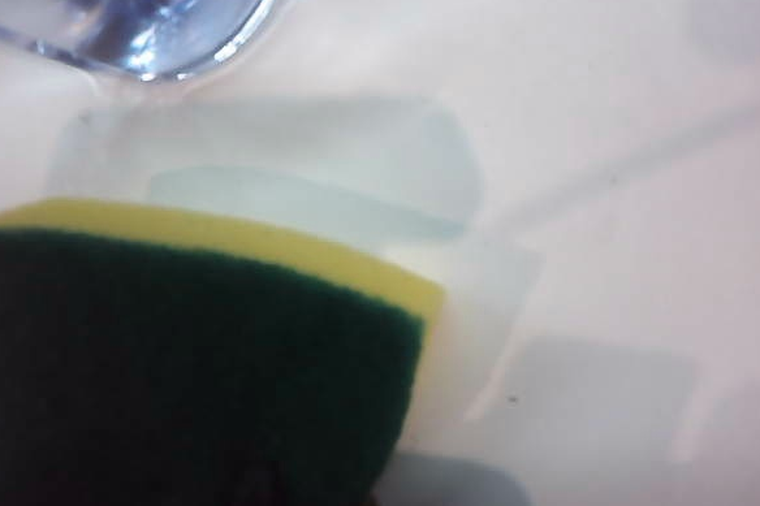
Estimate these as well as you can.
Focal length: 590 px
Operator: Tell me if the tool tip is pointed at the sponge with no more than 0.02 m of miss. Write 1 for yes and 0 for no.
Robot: 0
